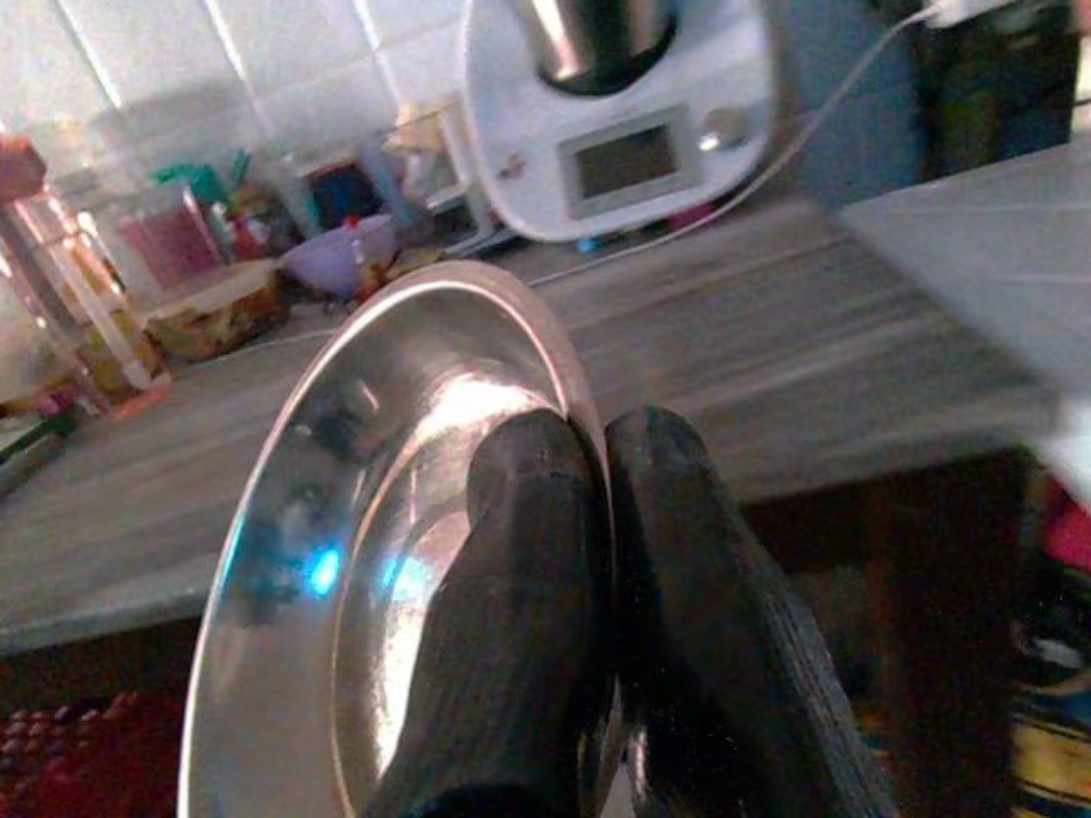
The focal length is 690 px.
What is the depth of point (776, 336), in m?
0.37
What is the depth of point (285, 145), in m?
0.88
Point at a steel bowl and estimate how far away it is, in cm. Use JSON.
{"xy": [350, 527], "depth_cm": 19.7}
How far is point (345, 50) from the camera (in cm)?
83.4
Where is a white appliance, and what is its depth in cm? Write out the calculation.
Location: (573, 166)
Opposite edges: (467, 120), (773, 120)
Apparent size = 773 - 467 = 306 px
Physical size ≈ 28.6 cm
Depth = focal length × physical size / apparent size = 690 × 28.6 / 306 = 64.5 cm
